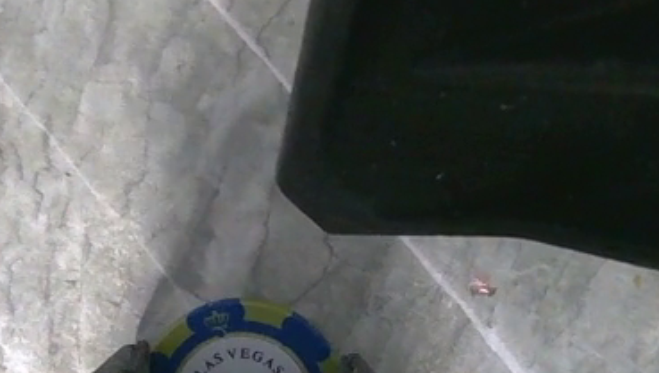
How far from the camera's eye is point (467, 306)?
15.0 cm

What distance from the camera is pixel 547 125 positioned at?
0.065 meters

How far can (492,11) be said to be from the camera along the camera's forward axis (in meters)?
0.058

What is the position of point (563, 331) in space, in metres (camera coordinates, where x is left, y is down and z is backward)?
(-0.045, 0.028, -0.151)

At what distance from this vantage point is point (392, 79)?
6.8cm

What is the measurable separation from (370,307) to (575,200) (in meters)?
0.080

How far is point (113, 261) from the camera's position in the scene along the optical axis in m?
0.145

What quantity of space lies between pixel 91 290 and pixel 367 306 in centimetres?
5.3

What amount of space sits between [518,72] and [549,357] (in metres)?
0.105

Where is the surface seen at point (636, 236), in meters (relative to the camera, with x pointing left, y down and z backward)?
(-0.027, 0.004, -0.069)

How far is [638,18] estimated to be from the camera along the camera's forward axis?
0.174 ft

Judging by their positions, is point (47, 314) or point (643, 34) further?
point (47, 314)

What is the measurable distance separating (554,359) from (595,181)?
92 millimetres

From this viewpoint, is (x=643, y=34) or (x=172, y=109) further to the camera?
(x=172, y=109)

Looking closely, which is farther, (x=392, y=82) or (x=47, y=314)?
(x=47, y=314)

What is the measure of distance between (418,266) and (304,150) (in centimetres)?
7.1

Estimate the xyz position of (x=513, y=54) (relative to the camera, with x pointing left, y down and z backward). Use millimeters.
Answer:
(-13, -10, -59)

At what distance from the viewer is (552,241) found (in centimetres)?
7.7

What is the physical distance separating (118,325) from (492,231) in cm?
8.9

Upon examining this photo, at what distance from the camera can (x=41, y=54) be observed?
13.9 cm

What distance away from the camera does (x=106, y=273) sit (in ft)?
0.476
